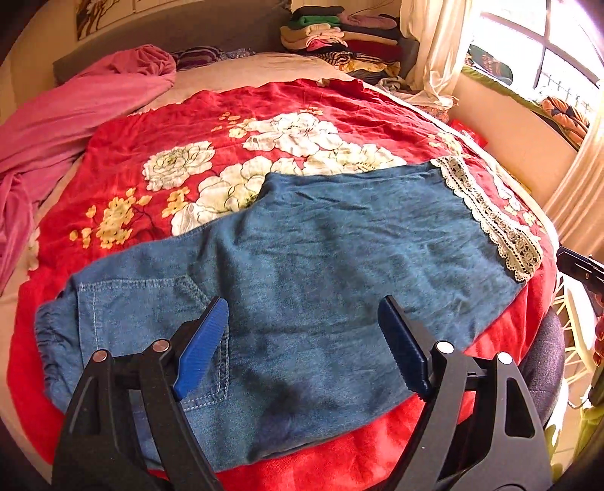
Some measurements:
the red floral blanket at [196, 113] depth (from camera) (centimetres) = 42.7
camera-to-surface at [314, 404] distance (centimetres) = 12.1
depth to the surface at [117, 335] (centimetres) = 11.1
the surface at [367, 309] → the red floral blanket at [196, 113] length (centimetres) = 51.4
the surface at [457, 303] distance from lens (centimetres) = 16.6
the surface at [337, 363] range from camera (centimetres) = 13.8
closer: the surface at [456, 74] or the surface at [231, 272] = surface at [231, 272]
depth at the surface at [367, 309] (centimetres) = 15.9
